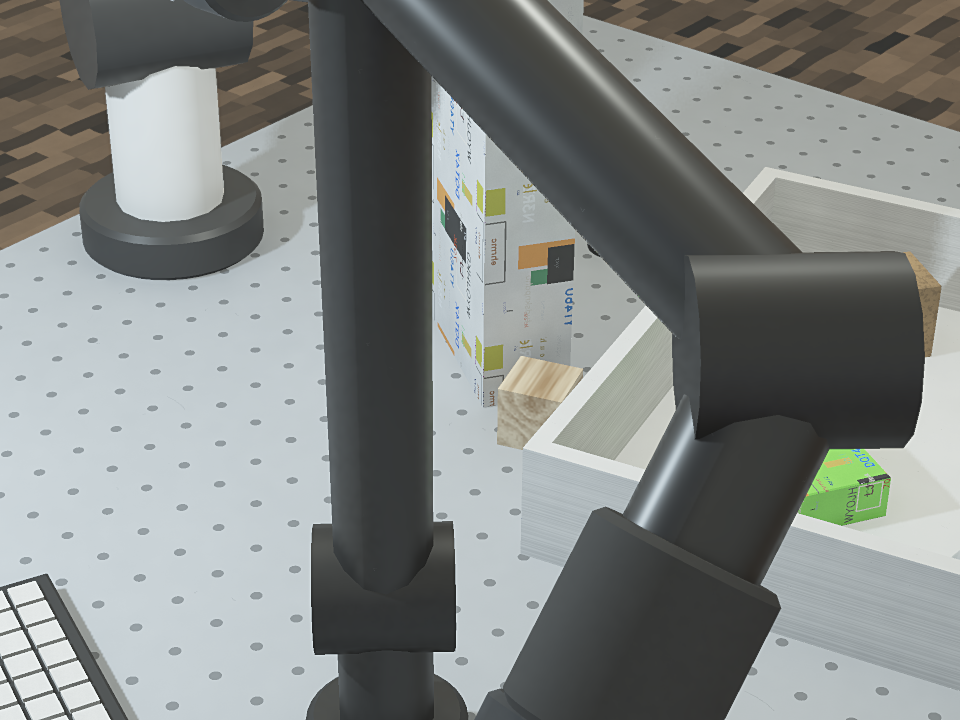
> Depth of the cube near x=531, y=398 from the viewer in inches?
~48.3 in
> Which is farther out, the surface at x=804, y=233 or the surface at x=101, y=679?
the surface at x=804, y=233
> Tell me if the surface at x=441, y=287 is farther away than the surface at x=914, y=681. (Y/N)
Y
